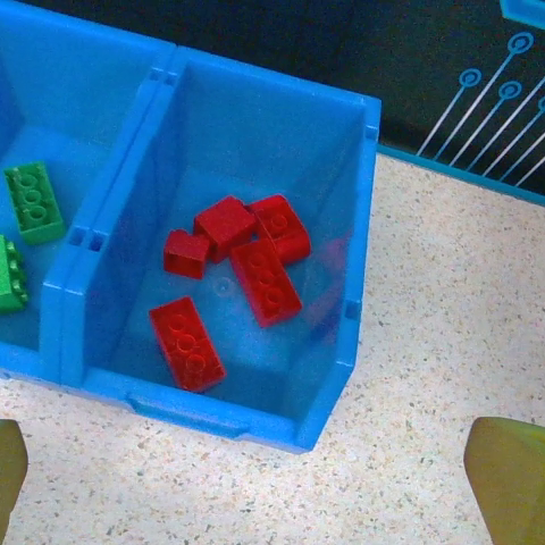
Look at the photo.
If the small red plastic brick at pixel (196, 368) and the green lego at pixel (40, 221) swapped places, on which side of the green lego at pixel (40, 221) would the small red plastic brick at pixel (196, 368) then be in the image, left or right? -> Left
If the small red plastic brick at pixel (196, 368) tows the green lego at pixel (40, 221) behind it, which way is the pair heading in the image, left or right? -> Right
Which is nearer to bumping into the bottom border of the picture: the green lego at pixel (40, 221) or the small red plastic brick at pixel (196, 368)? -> The small red plastic brick
